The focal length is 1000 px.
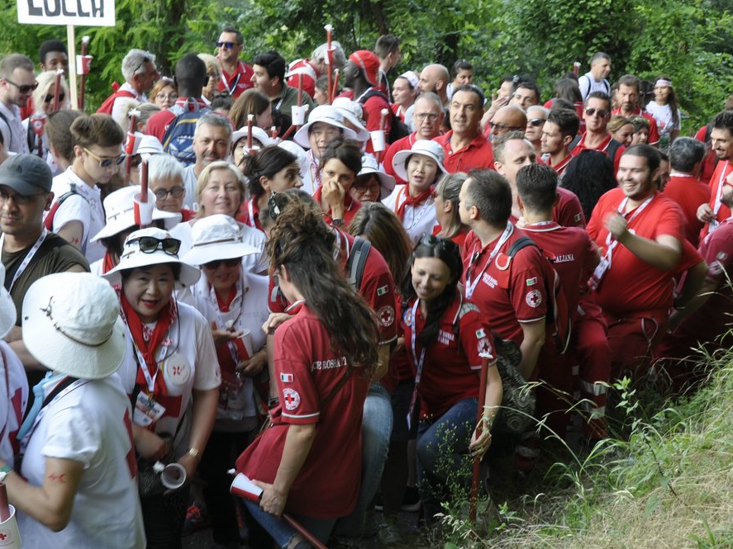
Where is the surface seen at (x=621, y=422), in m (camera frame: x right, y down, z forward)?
(1.46, 0.85, 6.00)

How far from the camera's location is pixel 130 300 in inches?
169

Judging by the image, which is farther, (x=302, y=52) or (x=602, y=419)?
(x=302, y=52)

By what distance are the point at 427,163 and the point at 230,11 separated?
11.2 metres

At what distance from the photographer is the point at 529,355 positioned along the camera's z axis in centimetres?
523

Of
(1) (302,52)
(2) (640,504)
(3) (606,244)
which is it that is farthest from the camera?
(1) (302,52)

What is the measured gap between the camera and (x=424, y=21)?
15.7 metres

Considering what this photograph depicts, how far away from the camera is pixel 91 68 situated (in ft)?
48.7

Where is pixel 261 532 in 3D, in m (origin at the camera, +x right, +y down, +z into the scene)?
(-0.52, 1.27, 4.97)

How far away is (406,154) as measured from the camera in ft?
23.3

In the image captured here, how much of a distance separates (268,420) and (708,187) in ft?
15.4

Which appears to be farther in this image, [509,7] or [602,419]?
[509,7]

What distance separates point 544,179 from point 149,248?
7.44 ft

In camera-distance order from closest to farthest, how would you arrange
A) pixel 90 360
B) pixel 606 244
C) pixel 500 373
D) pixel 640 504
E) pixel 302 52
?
pixel 90 360 → pixel 640 504 → pixel 500 373 → pixel 606 244 → pixel 302 52

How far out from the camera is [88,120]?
5.69 m

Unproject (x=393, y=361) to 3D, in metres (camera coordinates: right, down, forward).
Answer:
(0.14, 0.46, 5.37)

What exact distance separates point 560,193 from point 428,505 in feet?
6.77

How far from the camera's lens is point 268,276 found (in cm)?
530

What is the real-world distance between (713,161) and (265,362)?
20.1 ft

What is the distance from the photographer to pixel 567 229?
5.55 meters

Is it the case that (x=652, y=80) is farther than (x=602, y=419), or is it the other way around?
(x=652, y=80)

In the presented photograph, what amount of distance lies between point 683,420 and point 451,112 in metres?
3.29

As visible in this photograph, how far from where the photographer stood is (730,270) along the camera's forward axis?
6371 millimetres
